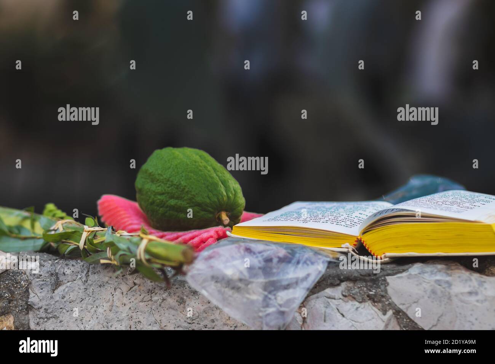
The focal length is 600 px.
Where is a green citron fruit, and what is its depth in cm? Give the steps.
Pixel: (187, 190)
Opposite edges: (136, 178), (243, 205)
Apparent size = √((243 - 136)² + (205 - 178)²) = 110 px
Actual size ≈ 11.5 cm
Distance from the camera = focal length · actual size / apparent size = 600 · 11.5 / 110 = 62.7 cm
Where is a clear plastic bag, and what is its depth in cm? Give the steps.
Pixel: (257, 278)
Opposite edges: (186, 277), (316, 278)
Apparent size = √((316 - 186)² + (278 - 277)²) = 130 px
Actual size ≈ 10.5 cm
Distance from the camera = focal length · actual size / apparent size = 600 · 10.5 / 130 = 48.5 cm
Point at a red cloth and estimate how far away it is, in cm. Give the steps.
Pixel: (137, 218)
Opposite edges: (98, 211), (260, 215)
Apparent size = √((260 - 98)² + (215 - 211)²) = 162 px
Actual size ≈ 17.7 cm
Distance from the camera = focal length · actual size / apparent size = 600 · 17.7 / 162 = 65.6 cm
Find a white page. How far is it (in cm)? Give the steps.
Pixel: (321, 216)
Opposite edges: (237, 225), (391, 205)
Apparent size = √((391 - 237)² + (225 - 205)²) = 155 px
Actual size ≈ 15.5 cm
Distance from the camera = focal length · actual size / apparent size = 600 · 15.5 / 155 = 60.0 cm
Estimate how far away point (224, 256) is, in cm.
49.5
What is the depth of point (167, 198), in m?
0.621
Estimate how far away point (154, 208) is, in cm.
63.3
